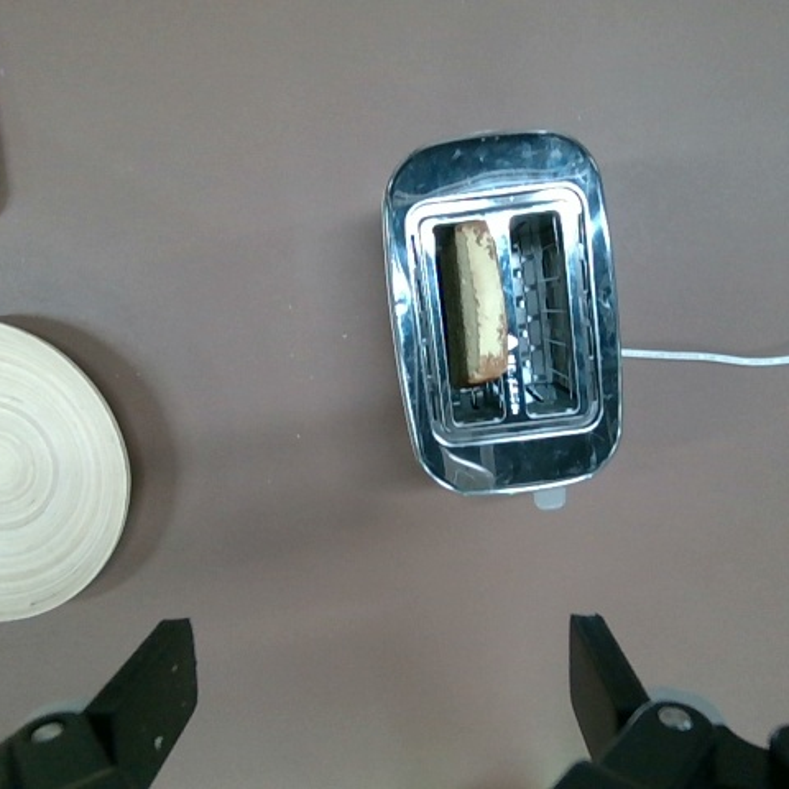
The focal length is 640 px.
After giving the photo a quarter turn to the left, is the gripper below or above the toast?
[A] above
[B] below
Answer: [B] below
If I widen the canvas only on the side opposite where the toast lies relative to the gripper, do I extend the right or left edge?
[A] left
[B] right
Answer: [A] left
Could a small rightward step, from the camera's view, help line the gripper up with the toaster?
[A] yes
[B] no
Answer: [A] yes
